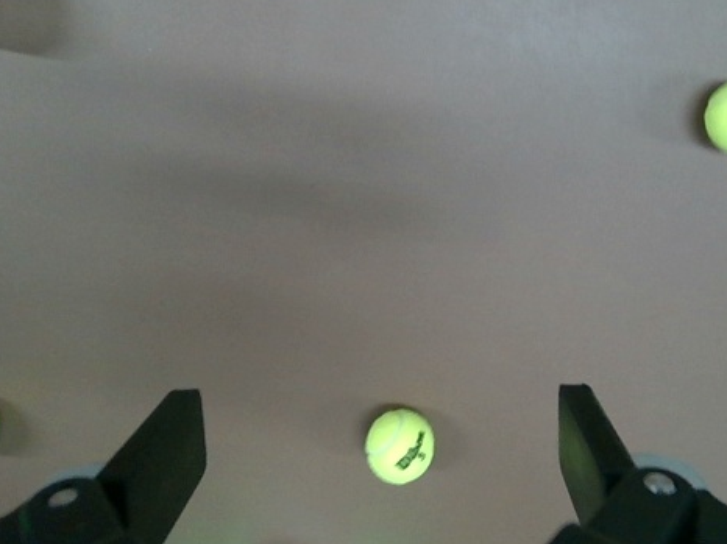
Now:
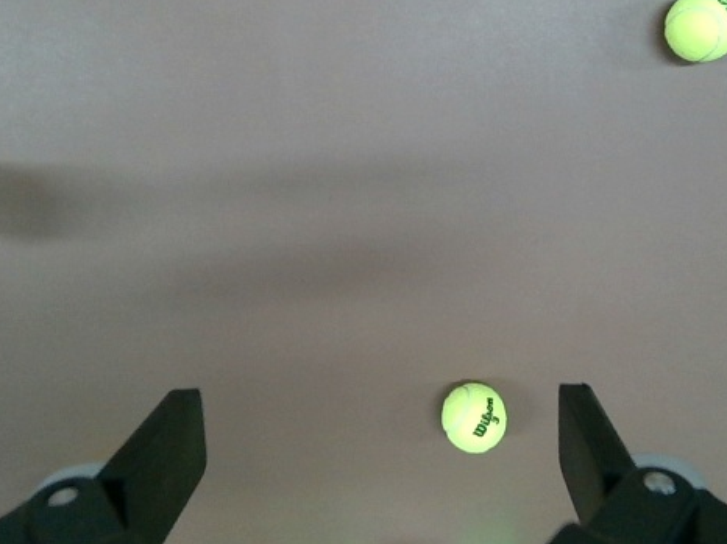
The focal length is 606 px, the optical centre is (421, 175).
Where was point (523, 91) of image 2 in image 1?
[543, 130]
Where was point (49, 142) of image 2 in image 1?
[26, 45]
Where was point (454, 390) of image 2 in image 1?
[387, 413]
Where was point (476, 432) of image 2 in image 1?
[399, 464]
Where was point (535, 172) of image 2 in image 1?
[532, 216]
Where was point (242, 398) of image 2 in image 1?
[167, 364]
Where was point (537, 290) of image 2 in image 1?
[499, 335]
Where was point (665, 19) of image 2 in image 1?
[709, 98]
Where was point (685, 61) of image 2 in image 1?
[717, 148]
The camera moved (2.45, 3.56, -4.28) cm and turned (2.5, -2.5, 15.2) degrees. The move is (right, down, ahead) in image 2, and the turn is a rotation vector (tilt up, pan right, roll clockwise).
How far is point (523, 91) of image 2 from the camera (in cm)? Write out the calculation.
In image 1: (543, 130)
Lens distortion: small
Corrected for the turn = (543, 130) rotated by (-2.5, 2.5, -15.2) degrees = (557, 122)
Disparity in x = 557 − 523 = 34 px
Pixels from centre = 557 − 421 = 136 px
Depth = (focal length × move right − pixels from centre × move ahead) ÷ disparity = (606 × 2.45 − 136 × (-4.28)) ÷ 34 = (1484.7 − (-582.08)) ÷ 34 = 2066.78 ÷ 34 = 60.8 cm
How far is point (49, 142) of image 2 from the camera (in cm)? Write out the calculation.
In image 1: (26, 45)
Lens distortion: small
Corrected for the turn = (26, 45) rotated by (-2.5, 2.5, -15.2) degrees = (48, 176)
Disparity in y = 176 − 142 = 34 px
Pixels from centre = 176 − 175 = 1 px
Depth = (focal length × move down − pixels from centre × move ahead) ÷ disparity = (606 × 3.56 − 1 × (-4.28)) ÷ 34 = (2157.36 − (-4.28)) ÷ 34 = 2161.64 ÷ 34 = 63.6 cm
